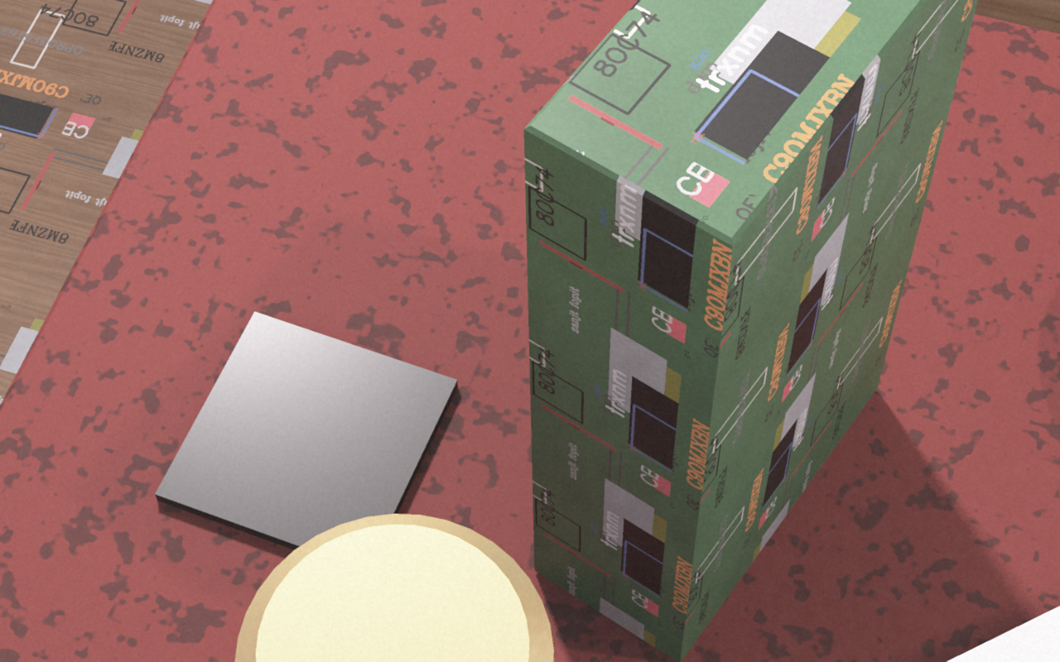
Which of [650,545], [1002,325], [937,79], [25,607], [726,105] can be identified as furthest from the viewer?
[1002,325]

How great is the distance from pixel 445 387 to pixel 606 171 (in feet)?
0.602

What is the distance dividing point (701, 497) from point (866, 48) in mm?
101

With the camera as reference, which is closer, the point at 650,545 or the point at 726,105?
the point at 726,105

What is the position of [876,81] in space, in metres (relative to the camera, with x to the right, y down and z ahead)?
(0.060, -0.043, 0.360)

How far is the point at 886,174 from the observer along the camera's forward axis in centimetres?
40.4

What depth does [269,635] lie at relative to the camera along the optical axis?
0.343 m

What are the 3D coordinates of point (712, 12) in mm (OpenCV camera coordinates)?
(32, -55, 359)

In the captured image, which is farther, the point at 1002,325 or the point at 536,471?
the point at 1002,325

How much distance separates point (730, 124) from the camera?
1.138 ft

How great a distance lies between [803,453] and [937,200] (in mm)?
105

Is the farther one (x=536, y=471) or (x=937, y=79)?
(x=536, y=471)

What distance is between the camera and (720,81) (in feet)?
1.153

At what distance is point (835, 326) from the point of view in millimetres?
437

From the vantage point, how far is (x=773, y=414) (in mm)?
429

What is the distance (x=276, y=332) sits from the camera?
1.730 ft

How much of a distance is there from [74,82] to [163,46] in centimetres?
7.6

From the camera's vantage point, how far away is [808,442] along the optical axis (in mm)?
478

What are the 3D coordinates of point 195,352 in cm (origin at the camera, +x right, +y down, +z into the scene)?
(-8.5, 0.6, 52.9)

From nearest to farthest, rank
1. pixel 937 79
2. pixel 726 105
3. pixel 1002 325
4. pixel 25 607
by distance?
pixel 726 105 < pixel 937 79 < pixel 25 607 < pixel 1002 325

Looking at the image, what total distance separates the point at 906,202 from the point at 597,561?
106 millimetres

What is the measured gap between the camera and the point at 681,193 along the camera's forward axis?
33.9 centimetres

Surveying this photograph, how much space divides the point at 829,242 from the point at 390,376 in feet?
0.524
